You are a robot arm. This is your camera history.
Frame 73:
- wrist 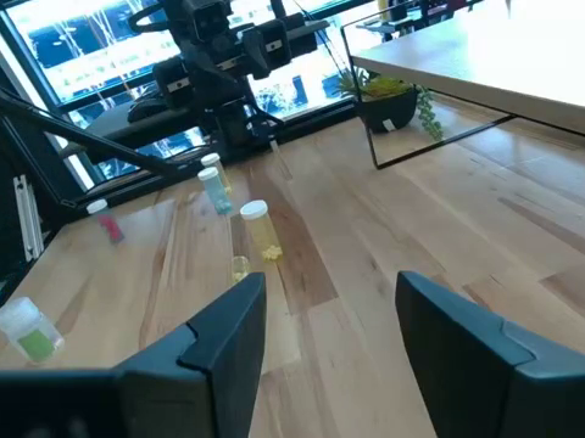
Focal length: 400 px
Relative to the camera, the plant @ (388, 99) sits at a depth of 60.2 cm.
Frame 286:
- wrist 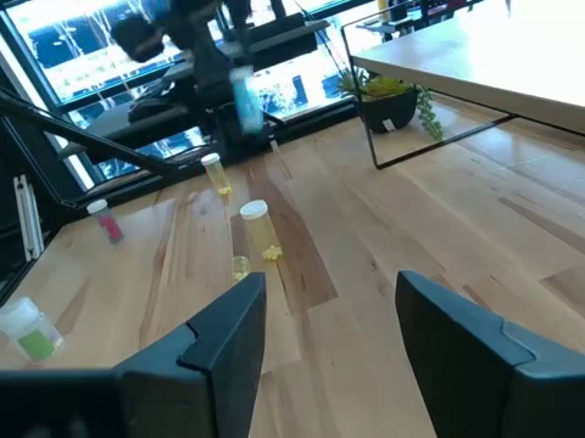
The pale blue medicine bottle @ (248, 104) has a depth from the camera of 68.2 cm.
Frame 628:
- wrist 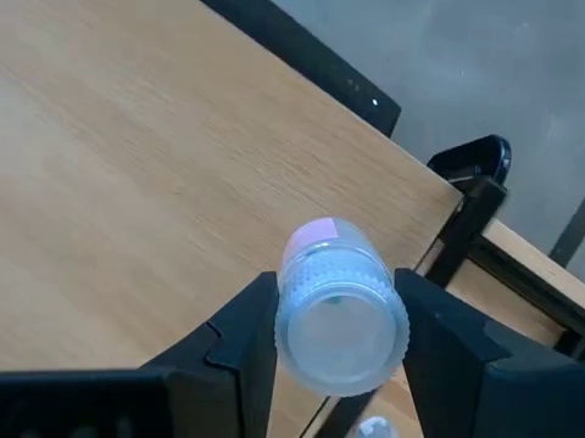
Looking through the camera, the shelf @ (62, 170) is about 18.3 cm away.
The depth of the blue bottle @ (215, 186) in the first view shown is 54.2 cm.
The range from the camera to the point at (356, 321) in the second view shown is 30.4 cm.
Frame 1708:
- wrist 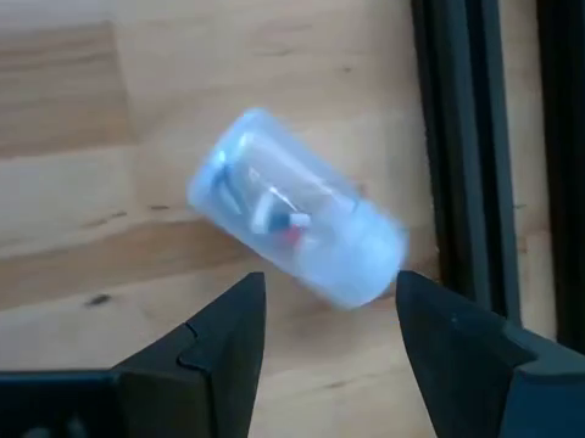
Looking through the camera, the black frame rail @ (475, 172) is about 13.3 cm away.
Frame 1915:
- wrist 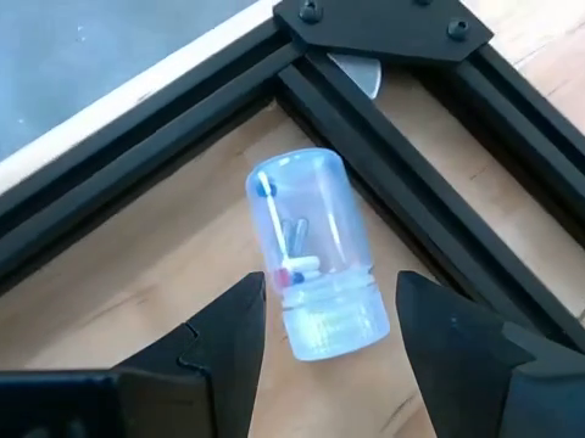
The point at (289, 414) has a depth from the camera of 13.9 cm.
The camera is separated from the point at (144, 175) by 14.1 cm.
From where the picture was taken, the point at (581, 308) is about 15.0 cm away.
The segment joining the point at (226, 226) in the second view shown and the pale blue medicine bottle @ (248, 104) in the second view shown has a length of 26.8 cm.
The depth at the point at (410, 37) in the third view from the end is 118.3 cm.
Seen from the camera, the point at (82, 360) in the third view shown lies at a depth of 17.9 cm.
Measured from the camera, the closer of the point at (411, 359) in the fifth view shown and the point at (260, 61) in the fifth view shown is the point at (411, 359) in the fifth view shown.
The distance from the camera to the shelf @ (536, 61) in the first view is 23.4 cm.
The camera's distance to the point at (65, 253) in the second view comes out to 60.8 cm.
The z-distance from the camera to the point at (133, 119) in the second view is 109.8 cm.
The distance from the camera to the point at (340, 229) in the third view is 11.9 cm.
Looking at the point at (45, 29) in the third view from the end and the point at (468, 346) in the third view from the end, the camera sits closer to the point at (468, 346) in the third view from the end.
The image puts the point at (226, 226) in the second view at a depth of 51.3 cm.
